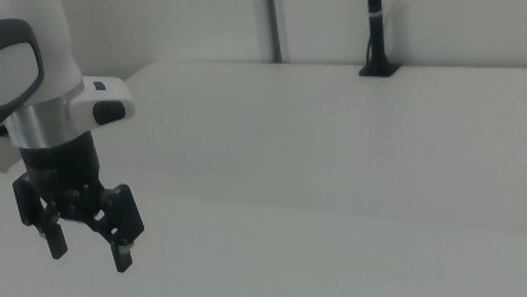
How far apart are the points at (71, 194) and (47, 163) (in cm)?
5.8
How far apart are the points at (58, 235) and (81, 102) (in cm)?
20.2
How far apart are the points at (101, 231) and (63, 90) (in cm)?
16.1
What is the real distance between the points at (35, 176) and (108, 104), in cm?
10.9
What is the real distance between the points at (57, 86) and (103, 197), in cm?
13.2
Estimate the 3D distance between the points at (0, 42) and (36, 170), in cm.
16.5
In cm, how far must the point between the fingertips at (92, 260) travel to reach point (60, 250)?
4.4
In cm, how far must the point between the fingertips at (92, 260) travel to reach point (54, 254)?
4.6
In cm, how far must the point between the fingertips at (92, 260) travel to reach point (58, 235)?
5.0
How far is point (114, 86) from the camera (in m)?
0.848
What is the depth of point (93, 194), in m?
0.876
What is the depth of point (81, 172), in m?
0.859
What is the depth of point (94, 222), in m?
0.889
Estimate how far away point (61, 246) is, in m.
0.974
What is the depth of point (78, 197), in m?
0.887
